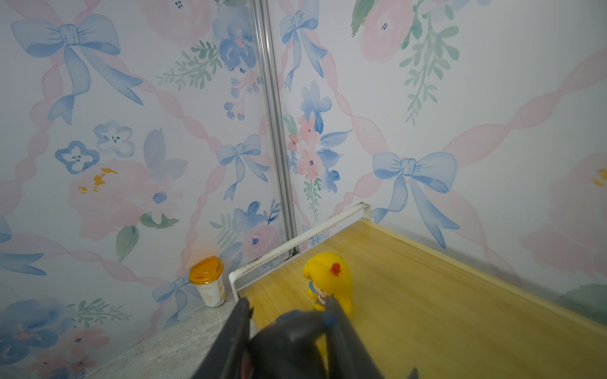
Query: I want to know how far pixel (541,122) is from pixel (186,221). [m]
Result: 0.68 metres.
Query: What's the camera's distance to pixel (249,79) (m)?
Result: 0.60 metres.
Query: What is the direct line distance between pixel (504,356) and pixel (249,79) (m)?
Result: 0.65 metres.
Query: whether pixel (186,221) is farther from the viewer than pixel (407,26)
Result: Yes.
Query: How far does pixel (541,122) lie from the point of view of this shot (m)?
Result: 0.24 metres.
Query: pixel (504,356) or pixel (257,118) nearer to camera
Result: Pixel (504,356).
